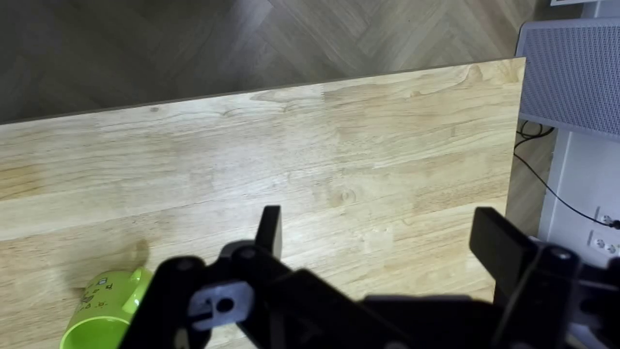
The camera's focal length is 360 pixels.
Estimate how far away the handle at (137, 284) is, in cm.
45.0
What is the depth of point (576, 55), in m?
1.207
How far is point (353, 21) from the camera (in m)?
1.173
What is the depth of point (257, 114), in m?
0.475
